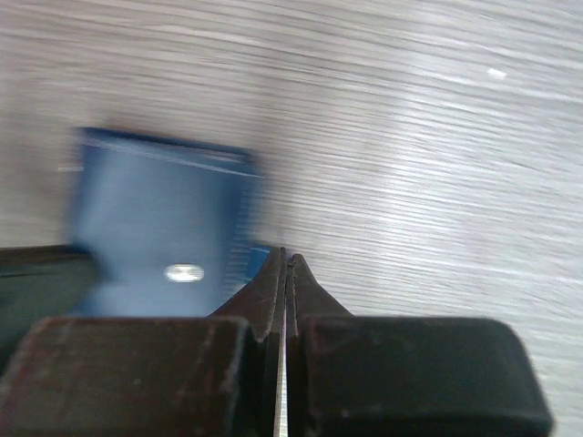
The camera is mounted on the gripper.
In terms of distance to the camera, between the spot at pixel [39, 406] and the spot at pixel [382, 21] the larger belongs to the spot at pixel [382, 21].
The estimated depth of the spot at pixel [275, 15] from the camera is 14.6 cm.
The distance separating the spot at pixel [463, 156] and the spot at pixel [502, 154] is roughly 1.8 cm.
From the lens, the spot at pixel [502, 154] is about 16.2 cm away.
The spot at pixel [463, 156] has a depth from the camera of 16.2 cm.
The estimated depth of the spot at pixel [257, 116] from the camera is 15.6 cm.
By my estimate, the spot at pixel [506, 179] is 16.5 cm from the camera.
